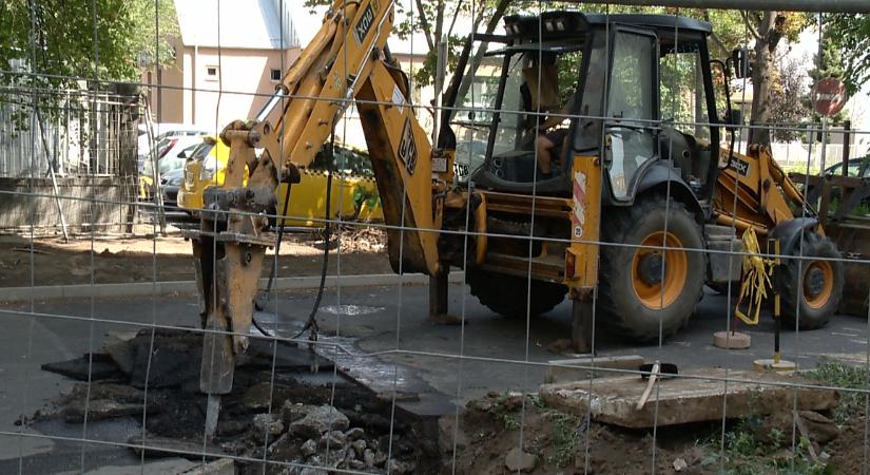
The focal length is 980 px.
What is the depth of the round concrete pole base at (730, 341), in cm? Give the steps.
Edge pixels: (713, 339), (751, 341)
Real size ~ 33.9 cm
Size in the image = sqrt((751 - 713)**2 + (341 - 339)**2) = 38 px
Depth = focal length * real size / size in the image = 980 * 33.9 / 38 = 874.3 cm
